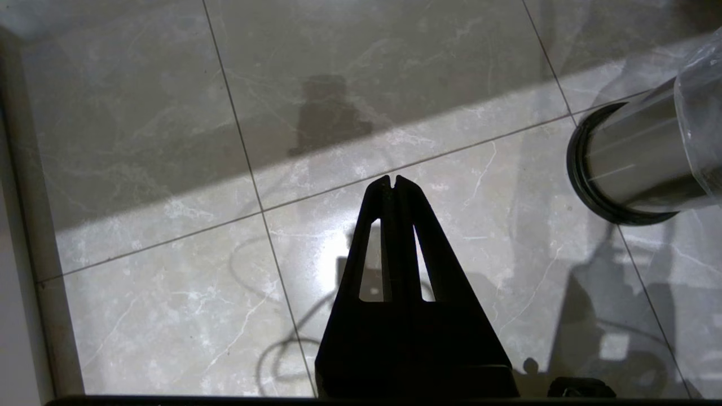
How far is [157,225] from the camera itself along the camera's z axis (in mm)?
671

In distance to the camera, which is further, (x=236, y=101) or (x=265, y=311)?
(x=236, y=101)

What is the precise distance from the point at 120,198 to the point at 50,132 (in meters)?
0.20

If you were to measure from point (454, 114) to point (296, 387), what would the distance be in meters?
0.57

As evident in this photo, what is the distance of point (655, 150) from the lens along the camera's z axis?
1.660 ft

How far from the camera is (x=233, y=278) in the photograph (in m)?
0.65

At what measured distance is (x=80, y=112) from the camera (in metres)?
0.71

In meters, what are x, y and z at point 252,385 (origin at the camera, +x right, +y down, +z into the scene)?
(-0.183, 0.306, 0.628)

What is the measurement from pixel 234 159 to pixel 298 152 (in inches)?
4.66

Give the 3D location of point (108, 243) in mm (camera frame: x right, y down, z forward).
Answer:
(-457, 67, 668)

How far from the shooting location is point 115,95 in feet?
2.34

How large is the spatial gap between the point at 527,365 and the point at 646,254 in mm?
295

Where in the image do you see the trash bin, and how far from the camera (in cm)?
[631, 157], 55.3 cm

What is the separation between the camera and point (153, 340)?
0.64 metres

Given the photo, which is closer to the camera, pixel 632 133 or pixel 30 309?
pixel 632 133

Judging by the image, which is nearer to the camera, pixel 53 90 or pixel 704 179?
pixel 704 179

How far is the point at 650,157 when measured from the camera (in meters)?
0.52

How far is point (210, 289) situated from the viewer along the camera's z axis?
651 mm
